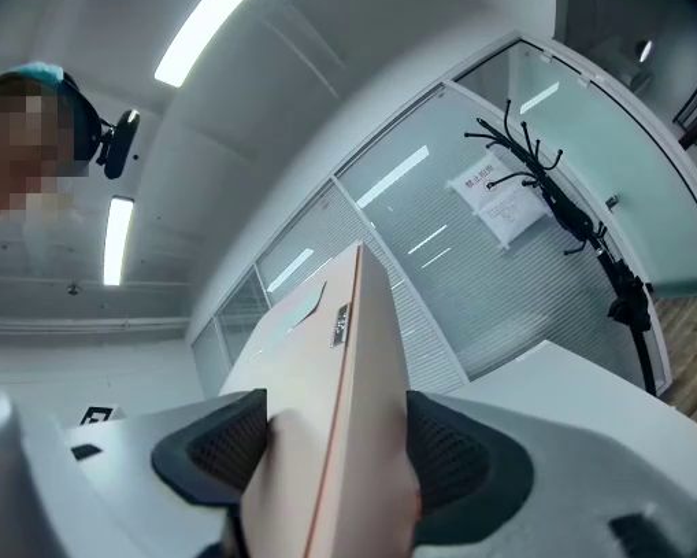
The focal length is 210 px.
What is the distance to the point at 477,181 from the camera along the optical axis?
101.5cm

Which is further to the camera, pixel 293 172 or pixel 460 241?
pixel 293 172

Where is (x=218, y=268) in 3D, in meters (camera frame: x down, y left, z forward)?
(-0.150, 1.577, 2.228)

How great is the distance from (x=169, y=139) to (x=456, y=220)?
8.638ft

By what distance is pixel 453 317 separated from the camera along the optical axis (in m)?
1.056

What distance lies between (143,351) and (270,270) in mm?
2678

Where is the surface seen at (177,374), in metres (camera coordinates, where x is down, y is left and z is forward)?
(1.449, 2.588, 2.337)

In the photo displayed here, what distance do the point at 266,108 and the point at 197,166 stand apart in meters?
0.992

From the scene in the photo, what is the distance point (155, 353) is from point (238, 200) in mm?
2672

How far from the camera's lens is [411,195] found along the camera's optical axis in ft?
3.996

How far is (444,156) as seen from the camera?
1.118 m

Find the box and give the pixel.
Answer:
[347,414]

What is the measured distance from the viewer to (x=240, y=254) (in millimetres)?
2000

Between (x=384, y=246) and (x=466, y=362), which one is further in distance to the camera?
(x=384, y=246)

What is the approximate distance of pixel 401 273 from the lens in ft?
3.916

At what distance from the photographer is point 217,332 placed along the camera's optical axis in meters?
2.166

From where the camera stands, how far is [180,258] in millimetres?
2572
